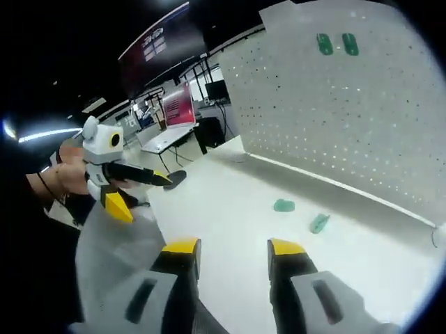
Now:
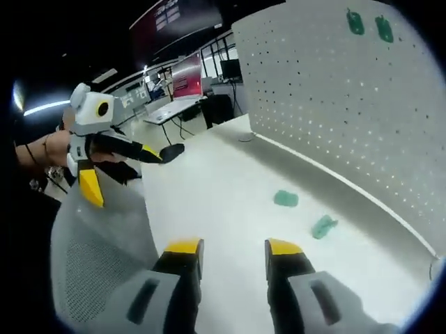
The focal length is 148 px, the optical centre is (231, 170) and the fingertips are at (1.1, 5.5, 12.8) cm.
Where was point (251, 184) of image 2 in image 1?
[252, 198]
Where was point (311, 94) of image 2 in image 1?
[294, 113]
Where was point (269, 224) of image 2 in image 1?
[269, 227]
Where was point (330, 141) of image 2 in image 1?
[315, 151]
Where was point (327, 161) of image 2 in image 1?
[315, 168]
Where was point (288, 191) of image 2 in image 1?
[285, 199]
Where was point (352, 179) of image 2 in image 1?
[340, 179]
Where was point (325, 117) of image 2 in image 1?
[308, 131]
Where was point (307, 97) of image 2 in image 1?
[291, 116]
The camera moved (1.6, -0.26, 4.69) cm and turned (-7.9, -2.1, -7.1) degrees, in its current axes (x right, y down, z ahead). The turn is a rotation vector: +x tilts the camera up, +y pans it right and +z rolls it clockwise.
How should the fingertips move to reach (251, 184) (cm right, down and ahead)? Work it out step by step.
In image 1: (252, 198)
Lens distortion: small
Corrected for the turn = (252, 198) rotated by (7.9, 2.1, 7.1) degrees = (255, 180)
Shift in x = 255 − 251 = 4 px, too small to triangulate
Depth ≈ 30.5 cm
Right of the camera = (x − centre x) × depth ÷ focal length = (251 − 231) × 30.5 ÷ 148 = 4.1 cm
Down from the camera = (y − centre y) × depth ÷ focal length = (184 − 170) × 30.5 ÷ 148 = 2.9 cm
Offset = (right, down, depth) − fingertips = (4.1, 2.9, 30.5) − (1.1, 5.5, 12.8) = (3.0, -2.6, 17.7) cm
Between the fingers? no
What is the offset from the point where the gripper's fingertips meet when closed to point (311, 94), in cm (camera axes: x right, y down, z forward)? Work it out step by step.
In image 1: (294, 113)
Lens distortion: too large to triangulate
Depth ≈ 22.8 cm
Right of the camera ≈ 15.5 cm
Down from the camera ≈ -14.8 cm
Offset = (right, down, depth) − fingertips = (15.5, -14.8, 22.8) − (1.1, 5.5, 12.8) = (14.4, -20.3, 10.0) cm
Between the fingers? no
